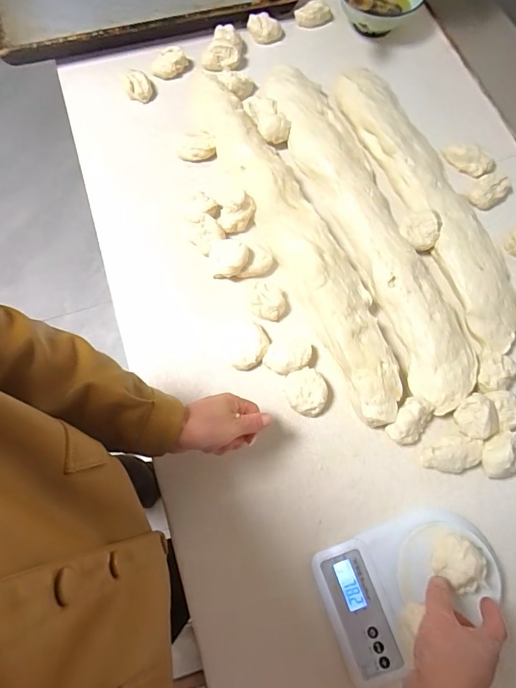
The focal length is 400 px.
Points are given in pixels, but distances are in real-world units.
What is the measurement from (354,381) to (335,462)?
4.32 inches

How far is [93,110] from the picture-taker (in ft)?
2.509

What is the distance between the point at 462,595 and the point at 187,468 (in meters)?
0.347

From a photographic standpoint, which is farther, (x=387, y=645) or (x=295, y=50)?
(x=295, y=50)

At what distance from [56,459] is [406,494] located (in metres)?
0.423

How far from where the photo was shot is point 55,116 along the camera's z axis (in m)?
1.603

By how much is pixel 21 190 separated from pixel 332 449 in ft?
5.822

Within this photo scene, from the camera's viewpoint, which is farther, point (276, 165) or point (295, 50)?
point (295, 50)

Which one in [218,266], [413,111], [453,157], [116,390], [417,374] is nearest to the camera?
[116,390]

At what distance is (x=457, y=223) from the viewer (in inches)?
23.54

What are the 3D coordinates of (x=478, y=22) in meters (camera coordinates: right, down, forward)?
(0.400, -0.584, 0.730)

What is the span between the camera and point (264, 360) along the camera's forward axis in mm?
562

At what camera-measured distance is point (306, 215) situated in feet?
1.941

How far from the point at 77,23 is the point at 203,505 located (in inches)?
37.12

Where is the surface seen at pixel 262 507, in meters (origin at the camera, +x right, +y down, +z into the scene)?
(0.006, 0.208, 0.511)

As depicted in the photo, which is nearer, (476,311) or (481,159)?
(476,311)

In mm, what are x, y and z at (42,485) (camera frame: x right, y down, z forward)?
(-136, 89, 253)

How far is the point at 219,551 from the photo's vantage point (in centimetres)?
49.5

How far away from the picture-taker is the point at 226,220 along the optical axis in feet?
2.045

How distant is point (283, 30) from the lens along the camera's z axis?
779 millimetres

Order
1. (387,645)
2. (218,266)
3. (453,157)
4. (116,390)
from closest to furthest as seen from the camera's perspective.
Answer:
(116,390), (387,645), (218,266), (453,157)

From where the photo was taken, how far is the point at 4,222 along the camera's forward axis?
1.685 m

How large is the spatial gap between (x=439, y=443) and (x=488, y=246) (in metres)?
0.304
